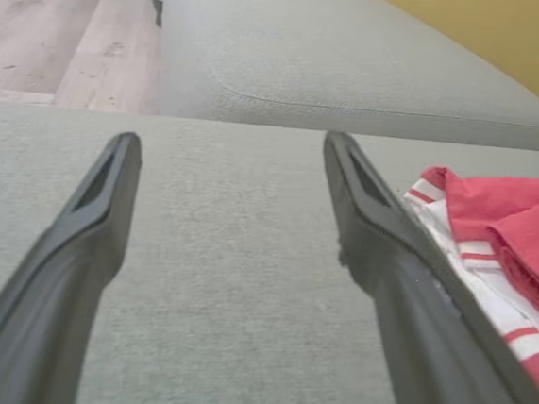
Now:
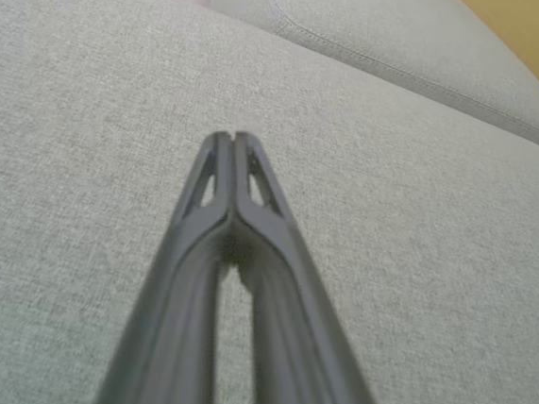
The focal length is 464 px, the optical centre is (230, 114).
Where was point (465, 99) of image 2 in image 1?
[433, 118]
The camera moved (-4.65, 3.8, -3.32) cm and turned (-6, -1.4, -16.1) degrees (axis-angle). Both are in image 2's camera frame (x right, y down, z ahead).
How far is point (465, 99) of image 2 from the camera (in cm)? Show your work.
Same point in image 1: (433, 118)
Lens distortion: small
Corrected for the turn = (433, 118) rotated by (6, 1.4, 16.1) degrees = (444, 128)
Shift in y = 128 − 99 = 29 px
Pixels from centre = 128 − 114 = 14 px
Depth = (focal length × move down − pixels from centre × move ahead) ÷ shift = (464 × 3.8 − 14 × (-3.32)) ÷ 29 = (1763.2 − (-46.48)) ÷ 29 = 1809.68 ÷ 29 = 62.4 cm
